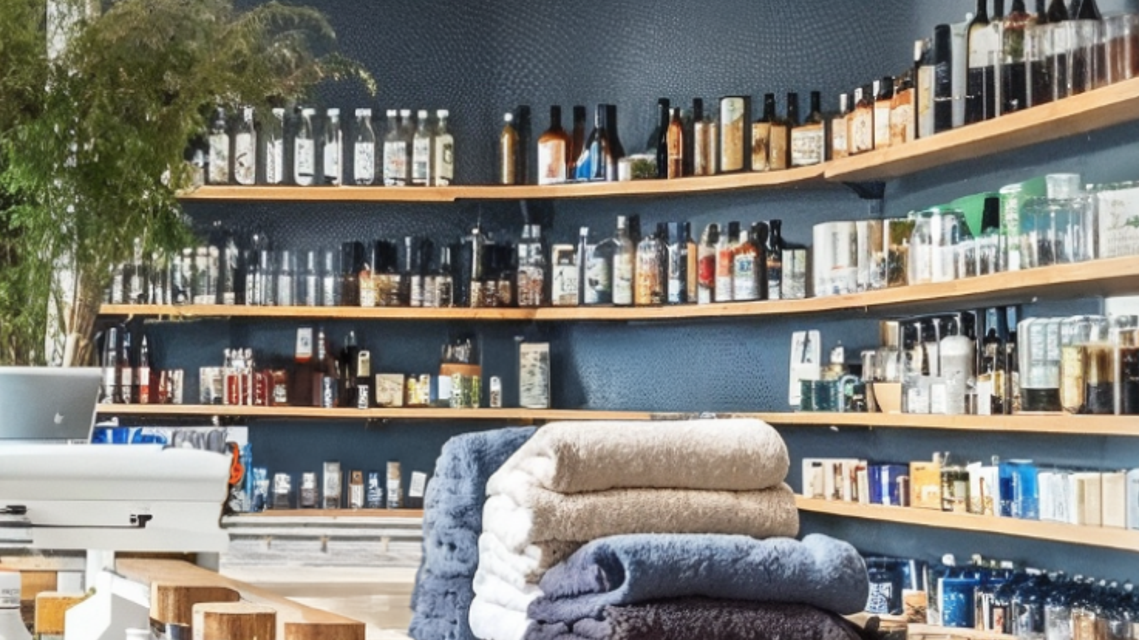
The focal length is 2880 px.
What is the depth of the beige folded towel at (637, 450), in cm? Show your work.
Opposite edges: (490, 477), (786, 471)
Real size ≈ 27.5 cm
Apparent size = sqrt((786 - 490)^2 + (477 - 471)^2) = 296 px
Distance = focal length * real size / apparent size = 2880 * 27.5 / 296 = 267.6 cm
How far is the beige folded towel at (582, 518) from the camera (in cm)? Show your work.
Opposite edges: (481, 534), (798, 530)
Real size ≈ 29.5 cm
Apparent size = sqrt((798 - 481)^2 + (534 - 530)^2) = 317 px
Distance = focal length * real size / apparent size = 2880 * 29.5 / 317 = 268.0 cm
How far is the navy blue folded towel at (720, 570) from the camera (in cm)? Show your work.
Opposite edges: (542, 580), (867, 574)
Real size ≈ 28.4 cm
Apparent size = sqrt((867 - 542)^2 + (580 - 574)^2) = 325 px
Distance = focal length * real size / apparent size = 2880 * 28.4 / 325 = 251.7 cm
